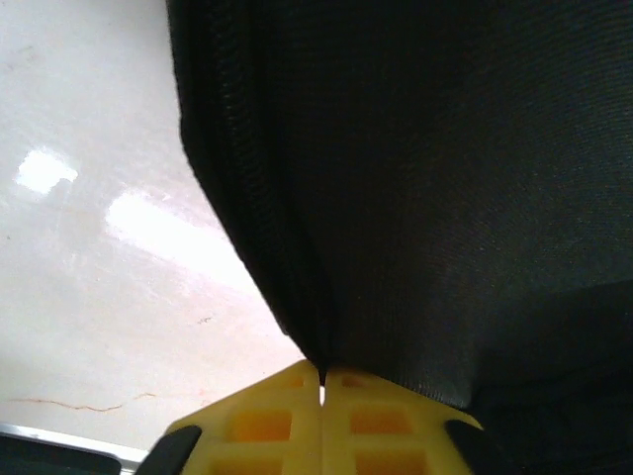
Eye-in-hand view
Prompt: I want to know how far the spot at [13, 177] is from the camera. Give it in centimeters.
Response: 14.4

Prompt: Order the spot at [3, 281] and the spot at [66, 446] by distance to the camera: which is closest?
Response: spot at [3, 281]

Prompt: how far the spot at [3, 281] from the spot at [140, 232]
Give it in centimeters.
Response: 5.9

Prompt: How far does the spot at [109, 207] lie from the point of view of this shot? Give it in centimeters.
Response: 15.7

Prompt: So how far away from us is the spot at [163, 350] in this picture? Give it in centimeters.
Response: 19.4

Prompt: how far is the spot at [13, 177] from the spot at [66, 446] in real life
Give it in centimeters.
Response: 15.5

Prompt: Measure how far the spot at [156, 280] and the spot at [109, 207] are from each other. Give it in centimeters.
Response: 3.9

